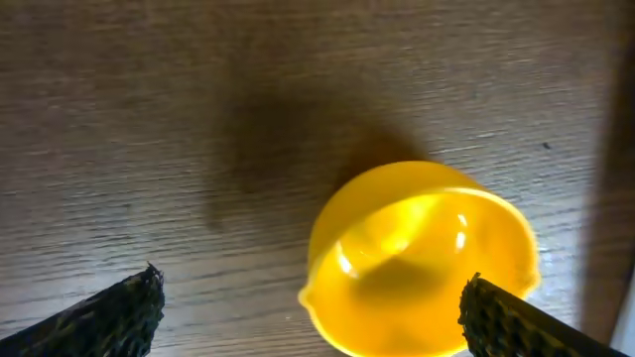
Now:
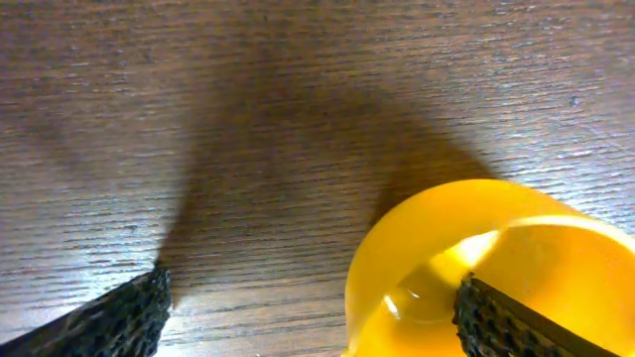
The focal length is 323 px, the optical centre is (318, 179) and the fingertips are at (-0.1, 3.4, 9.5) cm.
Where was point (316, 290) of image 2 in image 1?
[284, 256]
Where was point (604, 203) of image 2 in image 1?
[508, 175]
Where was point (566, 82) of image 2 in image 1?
[467, 80]
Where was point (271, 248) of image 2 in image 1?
[245, 220]
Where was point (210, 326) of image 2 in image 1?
[196, 291]
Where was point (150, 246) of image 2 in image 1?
[143, 221]
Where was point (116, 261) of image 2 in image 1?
[114, 235]
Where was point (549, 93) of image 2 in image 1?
[456, 89]
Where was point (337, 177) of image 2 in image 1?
[298, 158]
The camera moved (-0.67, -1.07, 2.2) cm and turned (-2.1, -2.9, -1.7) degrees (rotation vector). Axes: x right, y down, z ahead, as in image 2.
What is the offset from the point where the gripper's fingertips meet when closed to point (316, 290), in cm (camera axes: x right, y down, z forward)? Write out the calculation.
Match in image 1: (284, 256)
Lens distortion: small
With the camera's turn undone = (284, 256) rotated by (2.1, 2.9, 1.7) degrees = (299, 243)
Disparity in y = 243 - 290 = -47 px
Pixels from centre = 243 - 179 = 64 px
Depth = (focal length · move down - pixels from centre · move ahead) / disparity = (323 · (-1.07) - 64 · 2.2) / (-47) = (-345.61 - 140.8) / (-47) = -486.41 / (-47) = 10.3 cm
Right of the camera = (x - centre x) · depth / focal length = (316 - 318) · 10.3 / 323 = -0.1 cm
Down from the camera = (y - centre y) · depth / focal length = (290 - 179) · 10.3 / 323 = 3.5 cm
Offset = (right, down, depth) - fingertips = (-0.1, 3.5, 10.3) - (-0.1, 3.4, 9.5) = (0.0, 0.1, 0.8) cm
If I closed now, would that point be between the fingertips? maybe
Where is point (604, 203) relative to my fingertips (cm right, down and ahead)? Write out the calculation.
Match in image 1: (508, 175)
Lens distortion: small
With the camera's turn undone = (508, 175) rotated by (2.1, 2.9, 1.7) degrees = (531, 169)
Disparity in x = 531 - 604 = -73 px
Pixels from centre = 531 - 318 = 213 px
Depth = (focal length · move right - pixels from centre · move ahead) / disparity = (323 · (-0.67) - 213 · 2.2) / (-73) = (-216.41 - 468.6) / (-73) = -685.01 / (-73) = 9.4 cm
Right of the camera = (x - centre x) · depth / focal length = (604 - 318) · 9.4 / 323 = 8.3 cm
Down from the camera = (y - centre y) · depth / focal length = (203 - 179) · 9.4 / 323 = 0.7 cm
Offset = (right, down, depth) - fingertips = (8.3, 0.7, 9.4) - (-0.1, 3.4, 9.5) = (8.4, -2.7, -0.1) cm
If I closed now, would that point be between the fingertips? no
